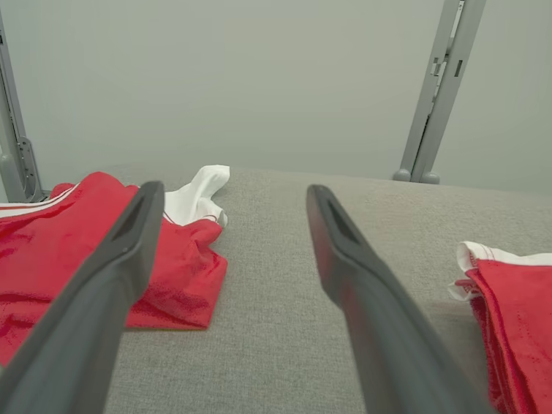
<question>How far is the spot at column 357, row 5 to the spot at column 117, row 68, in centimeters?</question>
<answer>54.0 centimeters</answer>
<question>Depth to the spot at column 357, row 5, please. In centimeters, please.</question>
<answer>71.6 centimeters</answer>
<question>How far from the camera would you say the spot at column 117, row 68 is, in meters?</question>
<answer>0.762 meters</answer>
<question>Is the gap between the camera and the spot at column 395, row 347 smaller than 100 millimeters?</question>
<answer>Yes</answer>
